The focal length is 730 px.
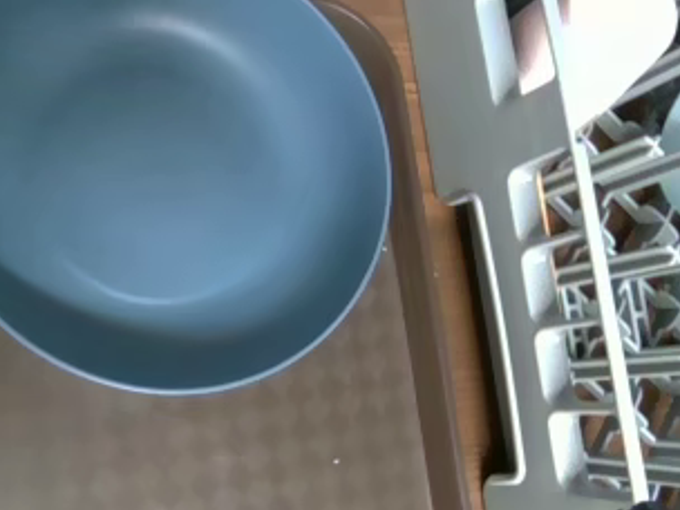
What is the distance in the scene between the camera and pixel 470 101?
389mm

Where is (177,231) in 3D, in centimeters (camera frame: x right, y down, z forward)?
(-7.8, -1.1, 34.6)

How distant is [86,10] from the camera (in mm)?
327

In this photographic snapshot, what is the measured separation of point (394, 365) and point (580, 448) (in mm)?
98

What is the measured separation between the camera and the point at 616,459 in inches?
13.03

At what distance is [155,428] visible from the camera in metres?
0.326

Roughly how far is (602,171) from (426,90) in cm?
10.5

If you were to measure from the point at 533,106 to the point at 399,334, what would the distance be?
0.132m

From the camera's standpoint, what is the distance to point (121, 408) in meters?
0.321

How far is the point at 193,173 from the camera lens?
0.354 m

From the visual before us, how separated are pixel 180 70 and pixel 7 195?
4.14 inches

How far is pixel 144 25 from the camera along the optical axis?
0.347 metres

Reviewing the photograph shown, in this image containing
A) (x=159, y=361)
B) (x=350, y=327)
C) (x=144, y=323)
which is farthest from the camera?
(x=350, y=327)

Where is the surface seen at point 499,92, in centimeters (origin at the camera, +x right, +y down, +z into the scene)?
(7.9, -8.1, 37.5)

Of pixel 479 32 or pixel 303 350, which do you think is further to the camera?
pixel 479 32

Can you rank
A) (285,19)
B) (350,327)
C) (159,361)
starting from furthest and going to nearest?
1. (350,327)
2. (285,19)
3. (159,361)

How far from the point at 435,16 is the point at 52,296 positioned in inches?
9.93

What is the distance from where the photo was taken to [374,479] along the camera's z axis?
0.367m

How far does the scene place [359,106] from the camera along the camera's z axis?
0.352 metres

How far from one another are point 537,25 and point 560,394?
0.176 meters

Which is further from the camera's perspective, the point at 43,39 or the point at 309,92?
the point at 309,92

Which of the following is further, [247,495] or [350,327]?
[350,327]

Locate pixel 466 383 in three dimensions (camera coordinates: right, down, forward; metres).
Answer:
(0.068, 0.071, 0.402)
